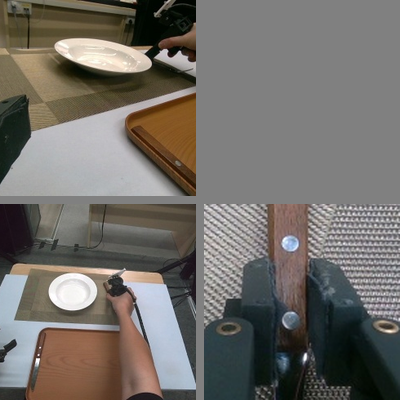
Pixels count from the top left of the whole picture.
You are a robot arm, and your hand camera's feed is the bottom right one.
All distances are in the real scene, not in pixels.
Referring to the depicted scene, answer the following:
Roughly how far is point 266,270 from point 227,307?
0.017 m

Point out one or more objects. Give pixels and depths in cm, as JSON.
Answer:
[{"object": "wooden handle", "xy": [287, 210], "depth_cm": 9.4}]

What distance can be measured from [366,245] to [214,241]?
2.40 inches

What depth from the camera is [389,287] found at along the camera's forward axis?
119mm

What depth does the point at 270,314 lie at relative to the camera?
0.253 ft

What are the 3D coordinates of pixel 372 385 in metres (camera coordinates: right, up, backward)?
(0.017, -0.020, -0.075)

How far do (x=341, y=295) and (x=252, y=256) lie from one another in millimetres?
47

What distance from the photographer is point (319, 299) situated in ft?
0.280

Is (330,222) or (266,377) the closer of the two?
(266,377)

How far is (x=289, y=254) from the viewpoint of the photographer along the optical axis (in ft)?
0.313

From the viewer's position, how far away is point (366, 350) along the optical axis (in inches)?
2.83

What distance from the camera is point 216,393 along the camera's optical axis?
0.052 metres

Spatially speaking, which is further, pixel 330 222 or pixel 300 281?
pixel 330 222

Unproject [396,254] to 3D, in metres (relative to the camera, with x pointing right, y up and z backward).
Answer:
(0.037, 0.019, -0.121)

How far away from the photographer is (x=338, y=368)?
84 mm

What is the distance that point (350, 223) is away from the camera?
12.1 cm

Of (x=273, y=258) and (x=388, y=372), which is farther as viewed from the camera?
(x=273, y=258)

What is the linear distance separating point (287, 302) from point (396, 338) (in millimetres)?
36
